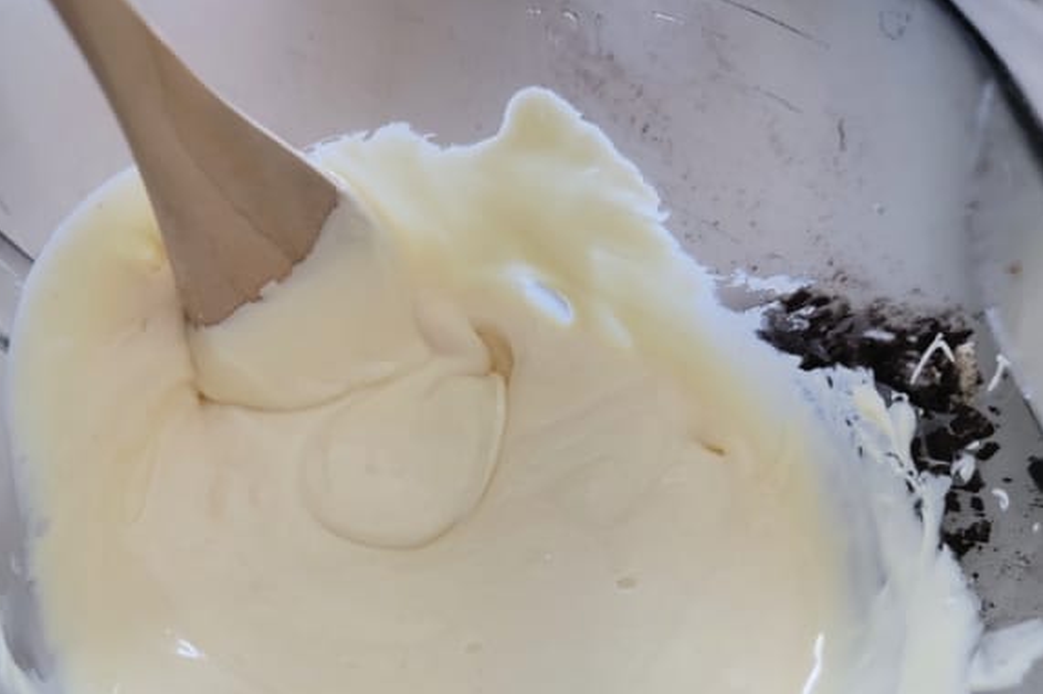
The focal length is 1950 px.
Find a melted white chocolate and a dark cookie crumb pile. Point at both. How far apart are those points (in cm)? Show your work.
Melted white chocolate: at (486, 588), depth ≈ 26.9 cm
Dark cookie crumb pile: at (910, 375), depth ≈ 27.3 cm
Difference in the image plane ≈ 6.7 cm
Depth difference = 27.3 - 26.9 = 0.4 cm
Distance = sqrt(difference in the image plane^2 + depth difference^2) = sqrt(6.7^2 + 0.4^2) = 6.7 cm
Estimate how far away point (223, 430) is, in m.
0.271
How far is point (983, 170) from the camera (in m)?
0.269
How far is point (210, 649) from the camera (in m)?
0.263
